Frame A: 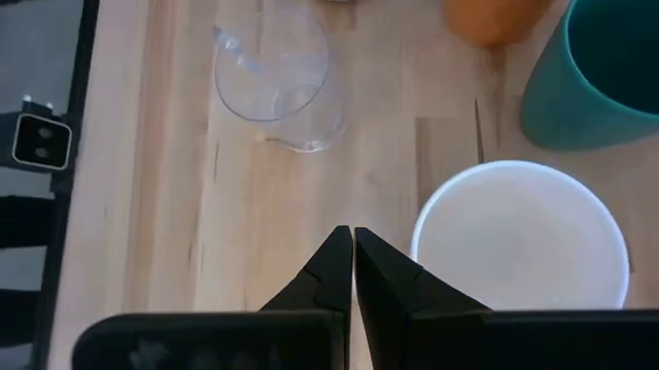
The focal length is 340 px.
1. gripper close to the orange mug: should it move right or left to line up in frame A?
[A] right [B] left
A
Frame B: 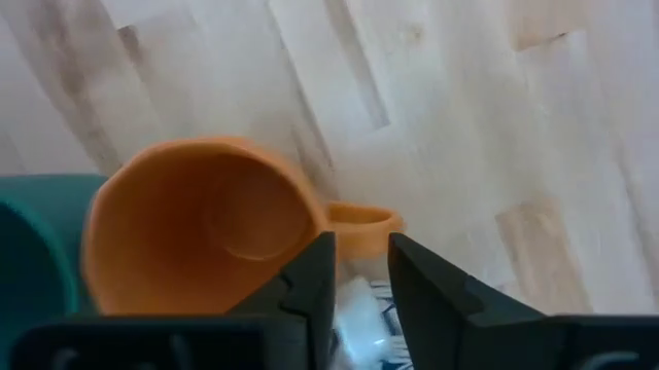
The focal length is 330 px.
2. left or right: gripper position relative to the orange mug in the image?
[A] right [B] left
A
